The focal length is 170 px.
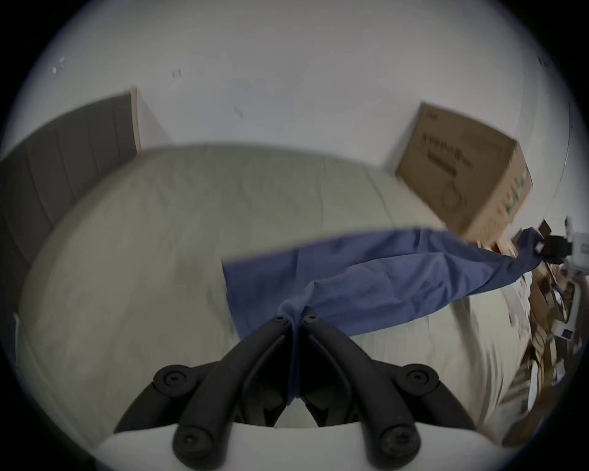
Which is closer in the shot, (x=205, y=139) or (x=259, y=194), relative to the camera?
(x=259, y=194)

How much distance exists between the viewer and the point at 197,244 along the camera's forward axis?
0.259 metres

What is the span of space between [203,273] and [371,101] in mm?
969

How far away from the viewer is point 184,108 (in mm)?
574

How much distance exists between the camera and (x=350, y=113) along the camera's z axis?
685mm

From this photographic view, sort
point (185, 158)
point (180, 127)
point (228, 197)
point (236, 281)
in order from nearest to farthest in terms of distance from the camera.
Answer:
point (236, 281)
point (228, 197)
point (185, 158)
point (180, 127)

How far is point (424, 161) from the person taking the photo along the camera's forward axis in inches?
26.89

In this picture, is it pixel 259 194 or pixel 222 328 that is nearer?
pixel 222 328

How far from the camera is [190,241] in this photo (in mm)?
260

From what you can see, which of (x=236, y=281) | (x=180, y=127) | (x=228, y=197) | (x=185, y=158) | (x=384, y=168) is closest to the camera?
(x=236, y=281)

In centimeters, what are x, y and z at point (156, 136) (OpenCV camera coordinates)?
(-73.3, -53.1, 63.0)

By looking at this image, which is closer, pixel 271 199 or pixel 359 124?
pixel 271 199

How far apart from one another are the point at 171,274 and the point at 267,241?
16.3cm

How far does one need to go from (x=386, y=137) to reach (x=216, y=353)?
1087 mm

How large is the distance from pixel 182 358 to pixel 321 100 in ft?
3.111

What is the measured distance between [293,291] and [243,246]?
0.110 m

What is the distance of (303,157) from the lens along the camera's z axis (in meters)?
0.641

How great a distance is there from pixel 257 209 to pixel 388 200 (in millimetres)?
427

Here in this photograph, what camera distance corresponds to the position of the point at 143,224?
0.855 feet

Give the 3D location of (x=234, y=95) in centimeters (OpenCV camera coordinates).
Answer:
(-26.8, -63.1, 58.7)

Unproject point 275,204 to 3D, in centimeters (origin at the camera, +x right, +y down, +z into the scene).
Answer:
(-4.1, -7.1, 37.7)

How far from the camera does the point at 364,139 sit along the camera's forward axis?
78.7cm

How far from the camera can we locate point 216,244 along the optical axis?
266 millimetres
